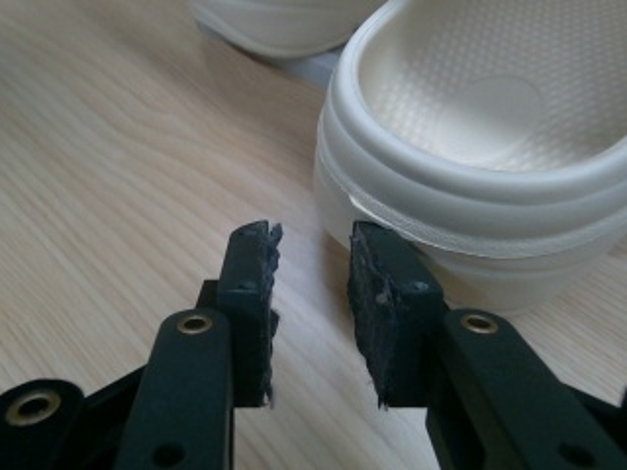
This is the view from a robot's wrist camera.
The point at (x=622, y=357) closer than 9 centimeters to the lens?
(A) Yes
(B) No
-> (B)
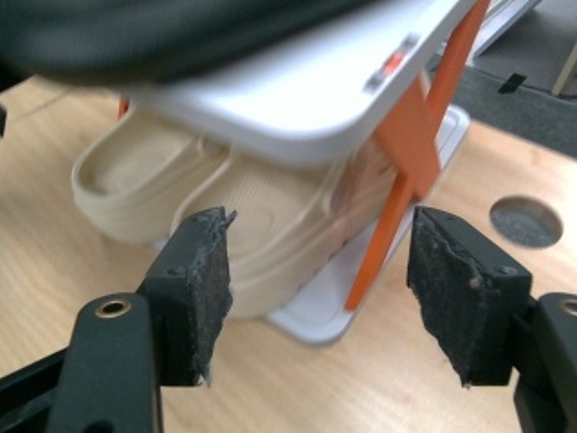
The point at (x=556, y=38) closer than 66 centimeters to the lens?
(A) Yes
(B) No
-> (B)
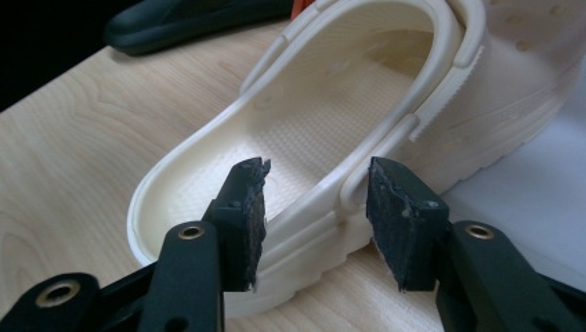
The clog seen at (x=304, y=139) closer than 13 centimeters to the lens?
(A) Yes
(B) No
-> (B)
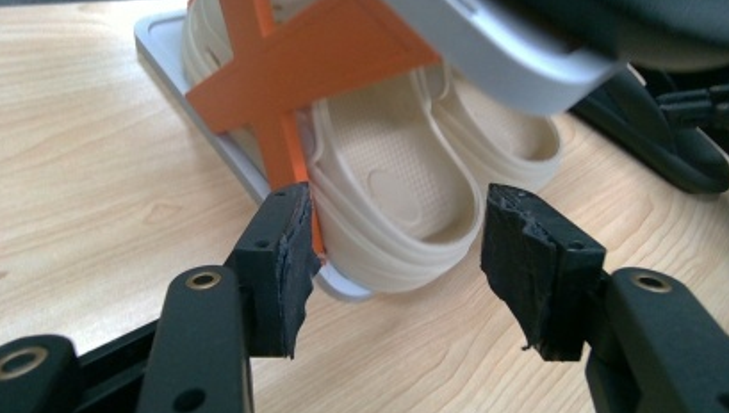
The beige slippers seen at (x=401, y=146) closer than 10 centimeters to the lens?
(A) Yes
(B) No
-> (B)
